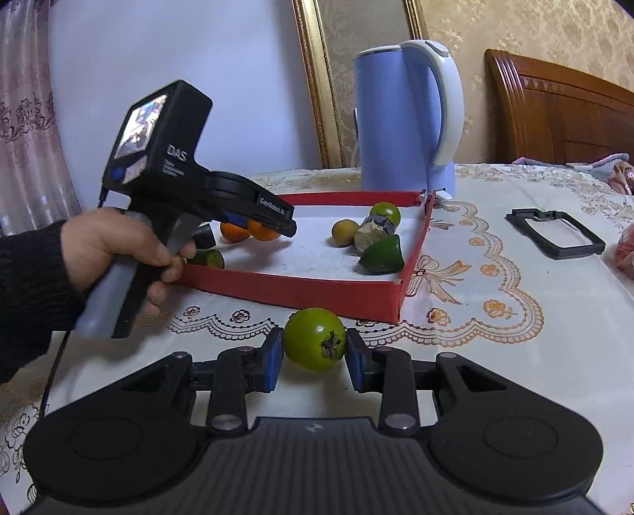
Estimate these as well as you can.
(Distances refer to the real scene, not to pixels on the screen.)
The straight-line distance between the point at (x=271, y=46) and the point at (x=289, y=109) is 25.6 centimetres.
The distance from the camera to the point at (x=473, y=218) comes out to 32.8 centimetres.
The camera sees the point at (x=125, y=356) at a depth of 21.3 centimetres.
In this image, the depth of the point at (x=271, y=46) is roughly 83.2 centimetres.
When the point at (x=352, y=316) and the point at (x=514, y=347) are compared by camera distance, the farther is the point at (x=352, y=316).
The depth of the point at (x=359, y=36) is 73.0 centimetres.
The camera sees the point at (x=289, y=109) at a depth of 94.4 centimetres.
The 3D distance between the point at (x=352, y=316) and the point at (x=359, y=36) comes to 92.7 centimetres.
